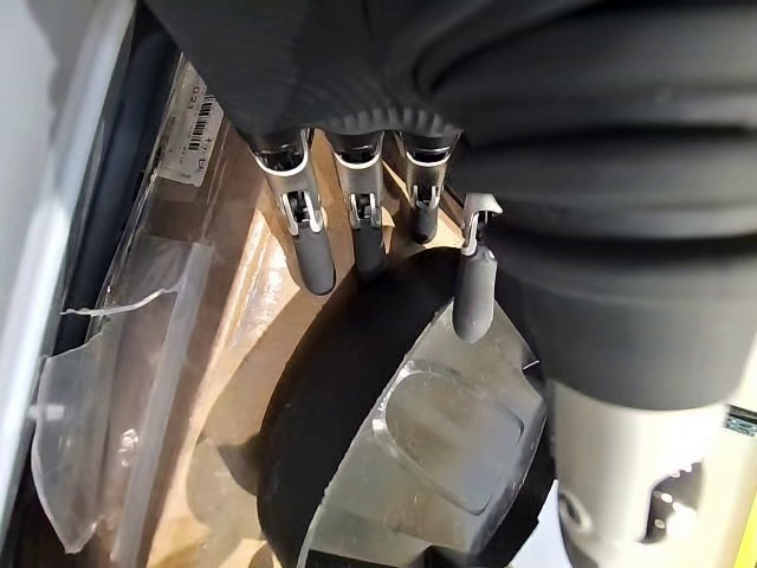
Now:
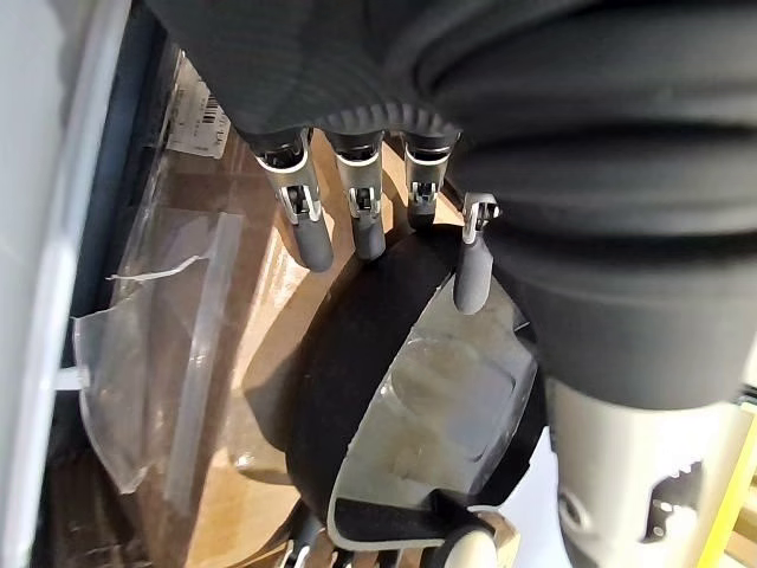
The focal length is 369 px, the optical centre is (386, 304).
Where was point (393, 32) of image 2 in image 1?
on the gripper
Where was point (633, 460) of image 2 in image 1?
on the gripper
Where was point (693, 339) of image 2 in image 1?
on the gripper
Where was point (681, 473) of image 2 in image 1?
on the gripper
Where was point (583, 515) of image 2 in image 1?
on the gripper
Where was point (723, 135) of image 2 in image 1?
on the gripper
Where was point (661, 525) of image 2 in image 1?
on the gripper
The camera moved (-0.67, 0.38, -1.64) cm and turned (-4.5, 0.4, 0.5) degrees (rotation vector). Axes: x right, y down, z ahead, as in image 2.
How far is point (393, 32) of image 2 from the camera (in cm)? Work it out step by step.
In image 1: it moves with the camera, so can't triangulate
Depth ~ 5.2 cm
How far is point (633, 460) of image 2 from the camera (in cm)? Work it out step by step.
In image 1: it moves with the camera, so can't triangulate
Depth ~ 6.5 cm
